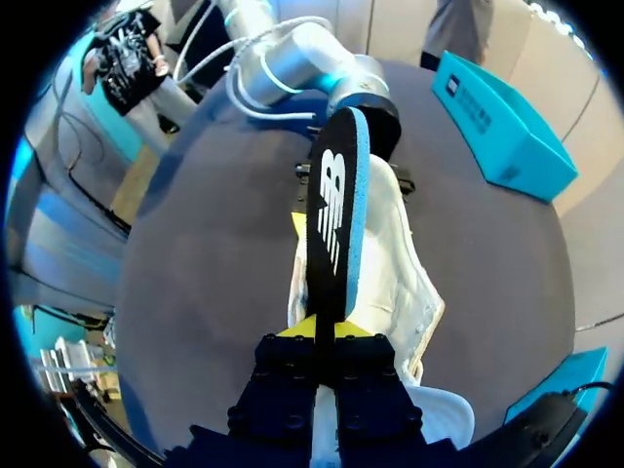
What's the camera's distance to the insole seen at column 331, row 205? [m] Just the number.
0.102

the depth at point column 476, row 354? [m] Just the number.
0.182

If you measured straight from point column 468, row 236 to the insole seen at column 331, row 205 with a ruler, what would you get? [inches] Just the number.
9.7

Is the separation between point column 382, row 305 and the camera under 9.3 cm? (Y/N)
N.

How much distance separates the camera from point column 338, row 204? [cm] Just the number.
9.7

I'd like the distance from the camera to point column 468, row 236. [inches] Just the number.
9.6

